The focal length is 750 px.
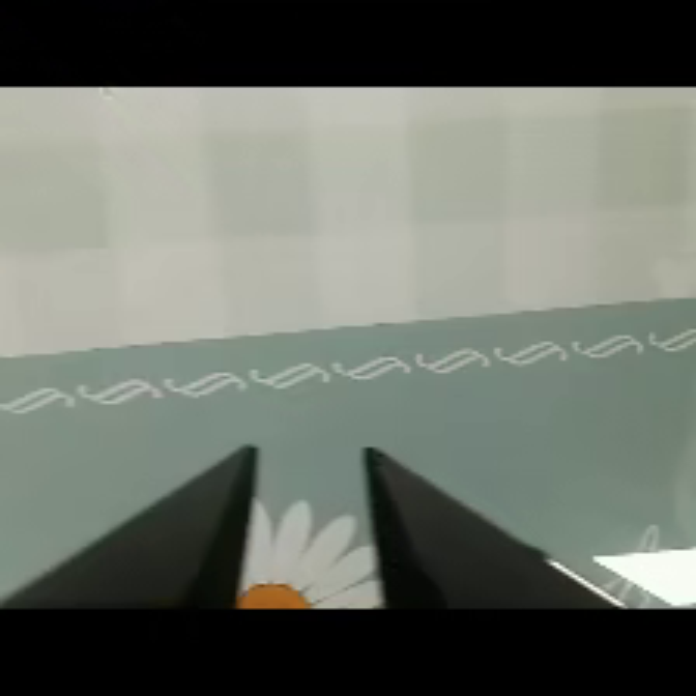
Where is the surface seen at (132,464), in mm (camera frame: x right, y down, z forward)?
(-80, 43, 310)

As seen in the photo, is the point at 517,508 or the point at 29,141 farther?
the point at 517,508

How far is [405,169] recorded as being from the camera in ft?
0.96

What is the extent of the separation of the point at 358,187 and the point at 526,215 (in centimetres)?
7.1

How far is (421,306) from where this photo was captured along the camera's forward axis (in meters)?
0.31

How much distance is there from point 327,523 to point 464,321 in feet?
0.35

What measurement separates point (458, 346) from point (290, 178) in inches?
3.90

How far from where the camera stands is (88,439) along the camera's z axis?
305mm

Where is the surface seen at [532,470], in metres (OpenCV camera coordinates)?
(0.094, 0.050, 0.336)

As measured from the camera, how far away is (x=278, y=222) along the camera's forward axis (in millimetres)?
292

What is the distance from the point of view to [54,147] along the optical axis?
0.27 m

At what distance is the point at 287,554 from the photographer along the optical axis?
330 mm

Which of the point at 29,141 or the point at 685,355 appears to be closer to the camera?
the point at 29,141

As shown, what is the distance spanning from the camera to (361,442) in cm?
32.2

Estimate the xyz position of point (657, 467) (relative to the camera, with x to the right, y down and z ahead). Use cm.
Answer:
(15.4, 5.0, 34.4)

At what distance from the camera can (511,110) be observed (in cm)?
29.3

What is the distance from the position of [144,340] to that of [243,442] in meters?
0.06

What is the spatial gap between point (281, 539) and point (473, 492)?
88 millimetres

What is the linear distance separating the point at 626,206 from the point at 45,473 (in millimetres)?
264

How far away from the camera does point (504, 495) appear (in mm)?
337
